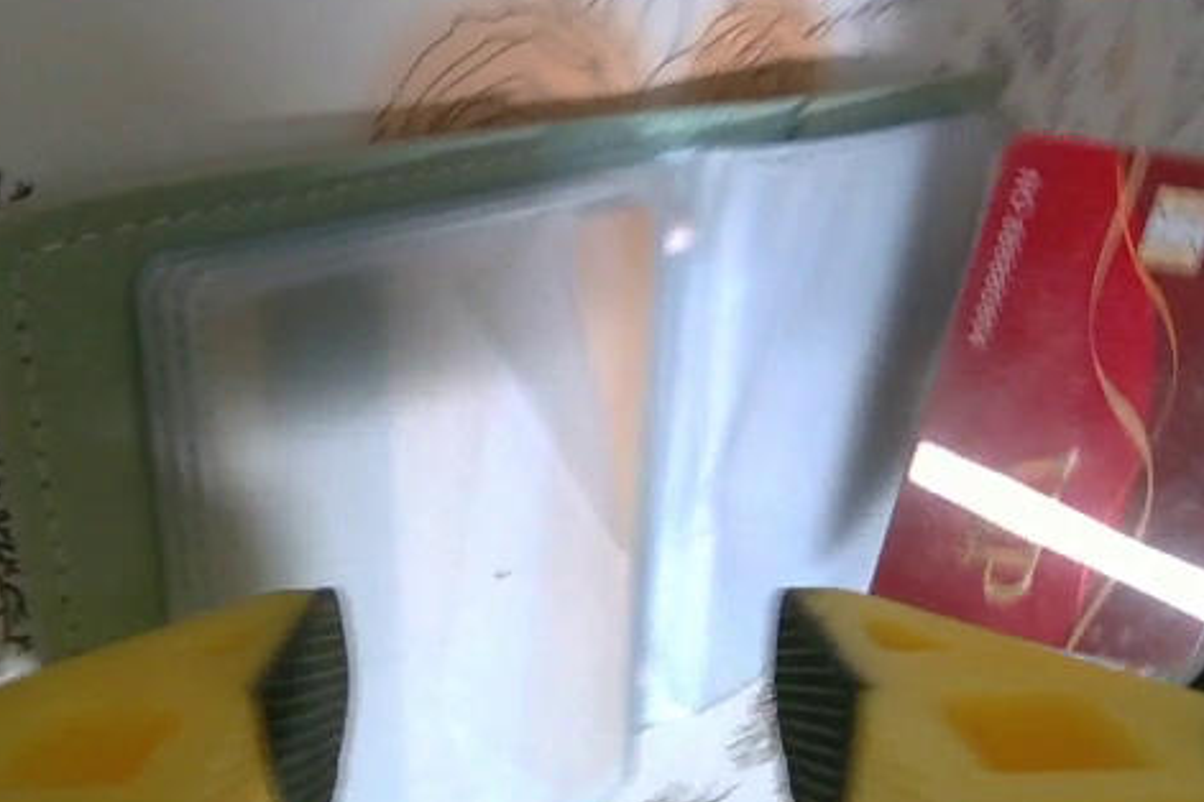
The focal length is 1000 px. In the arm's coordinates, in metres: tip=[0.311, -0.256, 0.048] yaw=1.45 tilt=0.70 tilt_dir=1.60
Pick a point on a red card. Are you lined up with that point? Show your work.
Red card: at (1095, 422)
Where the gripper would land if lowered vertically: (407, 512)
Offset right in the picture ≈ 0.099 m
Offset up in the picture ≈ -0.010 m (measured in the arm's xy plane; from this camera angle, the point appears above the landing spot)
Picture right, in the arm's axes = (cos(yaw), sin(yaw)) = (cos(1.45), sin(1.45)) = (0.121, 0.993)
Picture up, in the arm's axes = (-sin(yaw), cos(yaw)) = (-0.993, 0.121)
Move = offset right × picture right + offset up × picture up = 0.099 × (0.121, 0.993) + (-0.010) × (-0.993, 0.121) = (0.022, 0.097) m
Goal = tip + move = (0.311, -0.256) + (0.022, 0.097) = (0.333, -0.159) m
Length of the move = √(0.022² + 0.097²) = 0.099 m
Lined up (within 0.02 m)? 0.099 ≥ 0.02, so no
